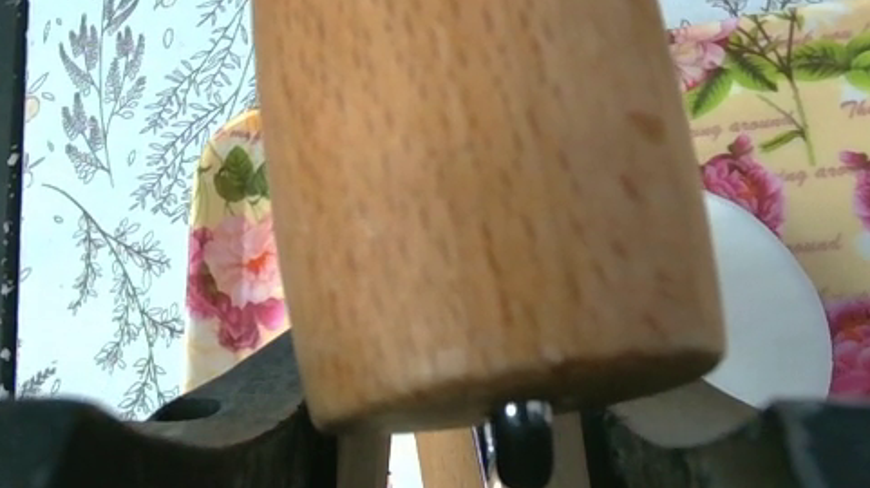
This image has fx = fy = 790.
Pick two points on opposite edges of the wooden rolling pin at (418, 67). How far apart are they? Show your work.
Real span ≈ 4.2 cm
Edge pixels: (259, 91), (663, 31)
Apparent span = √((663 − 259)² + (91 − 31)²) = 408 px
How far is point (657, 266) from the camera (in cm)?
6.9
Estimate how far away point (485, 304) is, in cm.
6.6
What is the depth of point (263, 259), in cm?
24.6
